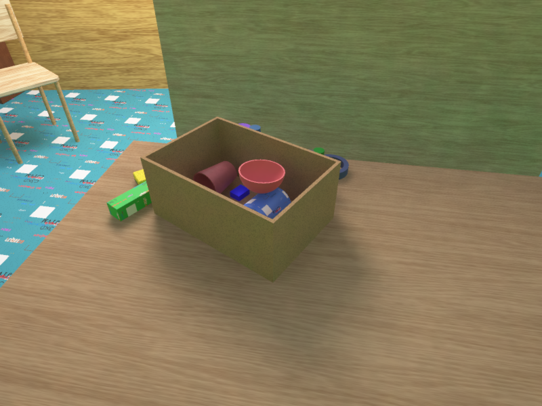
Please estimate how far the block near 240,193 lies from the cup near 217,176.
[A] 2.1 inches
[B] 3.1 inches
[B]
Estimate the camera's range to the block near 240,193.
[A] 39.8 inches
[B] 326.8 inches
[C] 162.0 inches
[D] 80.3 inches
[A]
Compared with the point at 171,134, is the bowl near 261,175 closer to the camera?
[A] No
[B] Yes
[B]
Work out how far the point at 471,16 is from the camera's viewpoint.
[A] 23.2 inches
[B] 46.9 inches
[B]
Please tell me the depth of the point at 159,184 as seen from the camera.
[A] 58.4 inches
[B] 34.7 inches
[B]
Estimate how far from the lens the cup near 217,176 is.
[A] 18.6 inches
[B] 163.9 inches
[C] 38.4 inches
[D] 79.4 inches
[C]
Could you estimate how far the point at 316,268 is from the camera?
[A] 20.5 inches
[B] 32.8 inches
[B]
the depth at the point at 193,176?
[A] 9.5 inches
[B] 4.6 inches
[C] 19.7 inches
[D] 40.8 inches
[D]
